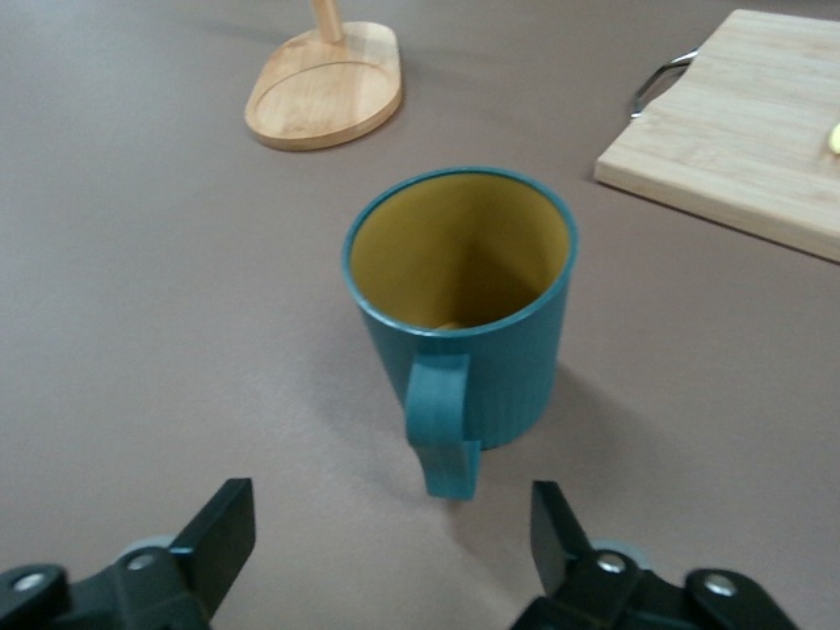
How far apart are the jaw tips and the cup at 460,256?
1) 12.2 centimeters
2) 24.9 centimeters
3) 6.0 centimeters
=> 1) 12.2 centimeters
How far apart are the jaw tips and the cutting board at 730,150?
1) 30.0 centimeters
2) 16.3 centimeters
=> 1) 30.0 centimeters
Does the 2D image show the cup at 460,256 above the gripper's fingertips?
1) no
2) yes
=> 2) yes
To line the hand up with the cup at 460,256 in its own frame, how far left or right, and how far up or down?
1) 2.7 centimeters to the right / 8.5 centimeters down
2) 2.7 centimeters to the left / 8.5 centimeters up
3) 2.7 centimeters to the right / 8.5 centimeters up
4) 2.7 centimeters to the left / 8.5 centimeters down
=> 3) 2.7 centimeters to the right / 8.5 centimeters up
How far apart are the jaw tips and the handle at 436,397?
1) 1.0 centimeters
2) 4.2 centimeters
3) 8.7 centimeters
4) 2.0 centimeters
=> 2) 4.2 centimeters
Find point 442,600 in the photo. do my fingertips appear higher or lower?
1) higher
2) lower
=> 1) higher
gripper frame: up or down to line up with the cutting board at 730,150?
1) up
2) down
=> 1) up
